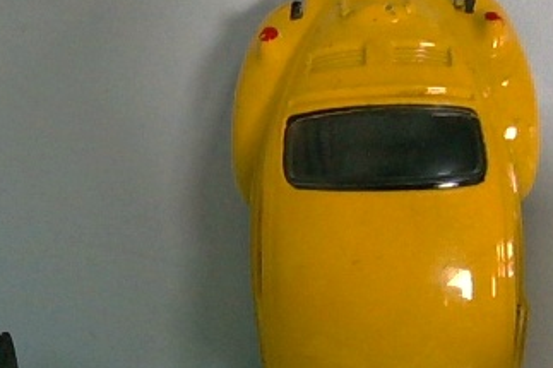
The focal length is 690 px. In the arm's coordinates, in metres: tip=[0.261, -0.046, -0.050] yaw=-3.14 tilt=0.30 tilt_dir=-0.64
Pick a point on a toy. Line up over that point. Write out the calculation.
Toy: at (391, 288)
Going straight down, the gripper lands at: (278, 336)
Gap right in the picture ≈ 0.014 m
Gap up in the picture ≈ 0.016 m
Picture right, in the arm's axes = (cos(yaw), sin(yaw)) = (cos(-3.14), sin(-3.14)) = (-1.000, -0.002)
Picture up, in the arm's axes = (-sin(yaw), cos(yaw)) = (0.002, -1.000)
Move = gap right × picture right + gap up × picture up = 0.014 × (-1.000, -0.002) + 0.016 × (0.002, -1.000) = (-0.014, -0.016) m
New position = tip + move = (0.261, -0.046) + (-0.014, -0.016) = (0.247, -0.062) m
Distance to move = √((-0.014)² + (-0.016)²) = 0.021 m
Lined up before the move (within 0.02 m)? 0.021 ≥ 0.02, so no
